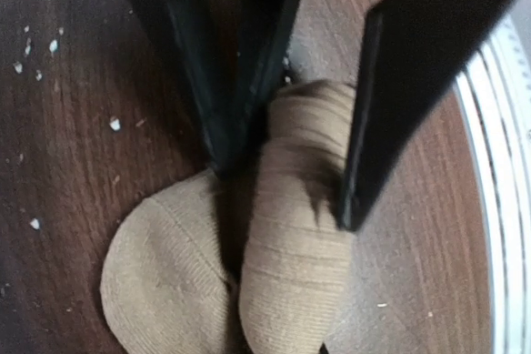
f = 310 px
Prompt: In image coordinates where x increases rightward, what sign, negative or positive, does the horizontal displacement from the tan-beige sock at pixel (x=297, y=257) to the tan sock at pixel (x=167, y=289) have?
Response: negative

Prompt: From the camera's view, which side of the tan sock at pixel (x=167, y=289) faces away from the tan-beige sock at pixel (x=297, y=257), right or left, so a sideways reach there won't hit the tan-beige sock at pixel (x=297, y=257)?
Response: left

